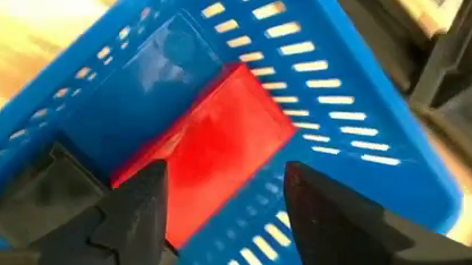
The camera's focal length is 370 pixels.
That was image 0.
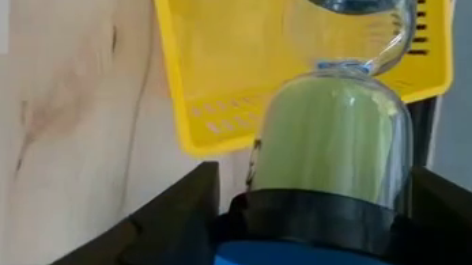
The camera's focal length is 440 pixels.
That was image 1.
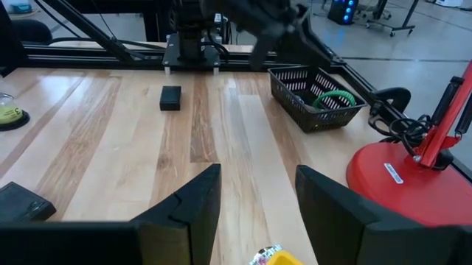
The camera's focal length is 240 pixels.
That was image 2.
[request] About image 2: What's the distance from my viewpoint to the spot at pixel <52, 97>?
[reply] Close to 42.4 cm.
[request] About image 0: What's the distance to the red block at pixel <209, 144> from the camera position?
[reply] The depth is 14.0 cm.
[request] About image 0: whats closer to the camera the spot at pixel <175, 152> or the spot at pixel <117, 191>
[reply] The spot at pixel <117, 191>, it seems.
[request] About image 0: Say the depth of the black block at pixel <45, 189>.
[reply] It's 11.6 cm away.
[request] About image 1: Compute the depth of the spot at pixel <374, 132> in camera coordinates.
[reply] Roughly 9.0 cm.
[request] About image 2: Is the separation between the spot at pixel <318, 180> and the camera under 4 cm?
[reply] no
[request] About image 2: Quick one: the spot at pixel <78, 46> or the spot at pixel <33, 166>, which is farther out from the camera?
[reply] The spot at pixel <78, 46> is deeper.
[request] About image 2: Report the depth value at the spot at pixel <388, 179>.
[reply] Looks like 29.7 cm.
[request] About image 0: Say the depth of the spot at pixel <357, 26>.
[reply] 14.2 cm or so.
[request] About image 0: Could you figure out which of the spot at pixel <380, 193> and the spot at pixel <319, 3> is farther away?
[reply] The spot at pixel <380, 193> lies farther out.
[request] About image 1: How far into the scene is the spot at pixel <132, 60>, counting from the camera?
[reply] About 22.0 cm.
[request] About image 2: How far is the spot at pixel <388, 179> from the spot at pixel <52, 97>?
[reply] Roughly 54.8 cm.
